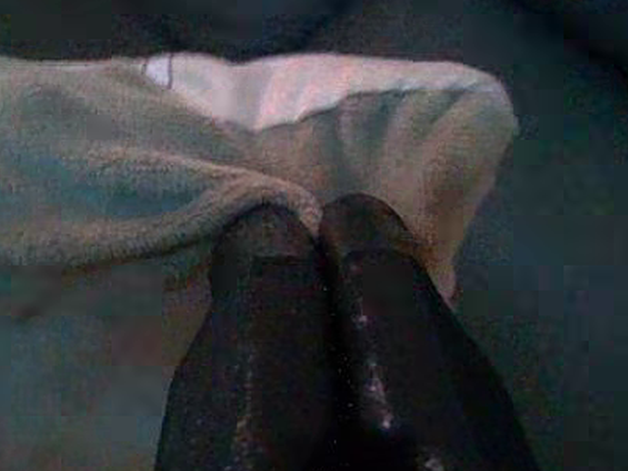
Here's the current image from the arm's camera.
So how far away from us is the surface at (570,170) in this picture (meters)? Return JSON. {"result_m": 0.443}
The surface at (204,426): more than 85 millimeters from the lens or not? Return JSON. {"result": false}
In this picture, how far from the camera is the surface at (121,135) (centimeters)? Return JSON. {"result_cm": 9.8}
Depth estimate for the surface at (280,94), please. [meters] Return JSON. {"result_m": 0.113}
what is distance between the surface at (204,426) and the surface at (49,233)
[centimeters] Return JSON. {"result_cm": 5.1}
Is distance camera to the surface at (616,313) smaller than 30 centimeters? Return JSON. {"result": false}
